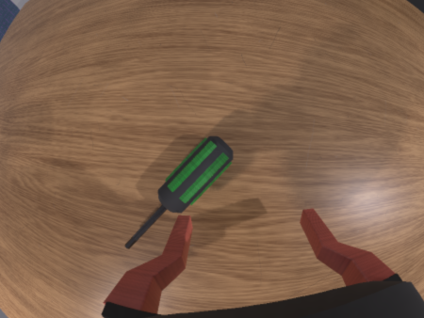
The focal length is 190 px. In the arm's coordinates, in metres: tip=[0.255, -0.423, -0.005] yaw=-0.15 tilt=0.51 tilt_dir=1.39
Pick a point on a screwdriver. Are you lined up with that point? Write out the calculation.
Screwdriver: pixel (189, 180)
Going straight down, the gripper lands at: (244, 214)
Error right in the image ≈ -0.029 m
Error up in the image ≈ 0.022 m
Image right, in the arm's axes = (cos(yaw), sin(yaw)) = (cos(-0.15), sin(-0.15)) = (0.989, -0.149)
Image up, in the arm's axes = (-sin(yaw), cos(yaw)) = (0.149, 0.989)
Move = error right × image right + error up × image up = -0.029 × (0.989, -0.149) + 0.022 × (0.149, 0.989) = (-0.025, 0.026) m
Goal = tip + move = (0.255, -0.423) + (-0.025, 0.026) = (0.230, -0.397) m
Distance to move = √((-0.025)² + 0.026²) = 0.036 m
Lined up (within 0.02 m)? 0.036 ≥ 0.02, so no
